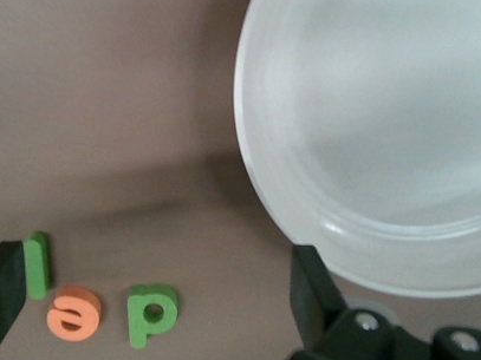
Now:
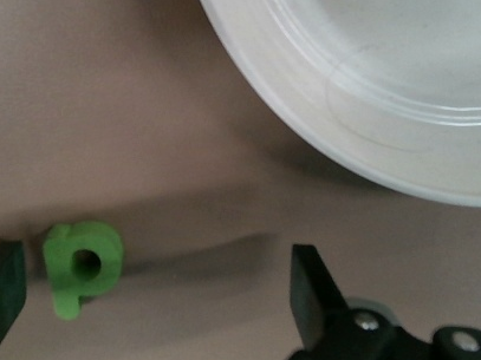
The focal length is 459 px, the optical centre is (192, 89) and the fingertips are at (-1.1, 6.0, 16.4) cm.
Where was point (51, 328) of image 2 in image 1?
[124, 354]
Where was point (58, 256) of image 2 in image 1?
[136, 307]
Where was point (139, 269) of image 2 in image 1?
[187, 317]
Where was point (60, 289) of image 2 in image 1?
[135, 329]
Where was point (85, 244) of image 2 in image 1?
[154, 300]
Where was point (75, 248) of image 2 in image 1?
[147, 302]
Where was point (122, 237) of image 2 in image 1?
[178, 295]
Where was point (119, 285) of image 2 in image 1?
[175, 326]
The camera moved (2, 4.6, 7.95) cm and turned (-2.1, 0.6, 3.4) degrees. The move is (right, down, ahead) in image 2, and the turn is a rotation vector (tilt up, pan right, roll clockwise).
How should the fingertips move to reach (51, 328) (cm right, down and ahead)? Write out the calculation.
In image 1: (124, 354)
Lens distortion: small
Corrected for the turn = (124, 354) rotated by (2.1, -0.6, -3.4) degrees = (136, 336)
Shift in x = 136 − 51 = 85 px
Pixels from centre = 136 − 192 = -56 px
Depth = (focal length × move right − pixels from centre × move ahead) / shift = (459 × 2 − (-56) × 7.95) / 85 = (918 − (-445.2)) / 85 = 1363.2 / 85 = 16.0 cm
Right of the camera ≈ -5.0 cm
Down from the camera ≈ 8.5 cm
Offset = (right, down, depth) − fingertips = (-5.0, 8.5, 16.0) − (-1.1, 6.0, 16.4) = (-3.9, 2.5, -0.4) cm
Between the fingers? no
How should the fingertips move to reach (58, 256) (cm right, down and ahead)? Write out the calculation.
In image 1: (136, 307)
Lens distortion: small
Corrected for the turn = (136, 307) rotated by (2.1, -0.6, -3.4) degrees = (144, 290)
Shift in x = 144 − 58 = 86 px
Pixels from centre = 144 − 192 = -48 px
Depth = (focal length × move right − pixels from centre × move ahead) / shift = (459 × 2 − (-48) × 7.95) / 86 = (918 − (-381.6)) / 86 = 1299.6 / 86 = 15.1 cm
Right of the camera = (x − centre x) × depth / focal length = (58 − 192) × 15.1 / 459 = -4.4 cm
Down from the camera = (y − centre y) × depth / focal length = (256 − 89) × 15.1 / 459 = 5.5 cm
Offset = (right, down, depth) − fingertips = (-4.4, 5.5, 15.1) − (-1.1, 6.0, 16.4) = (-3.3, -0.5, -1.3) cm
Between the fingers? maybe
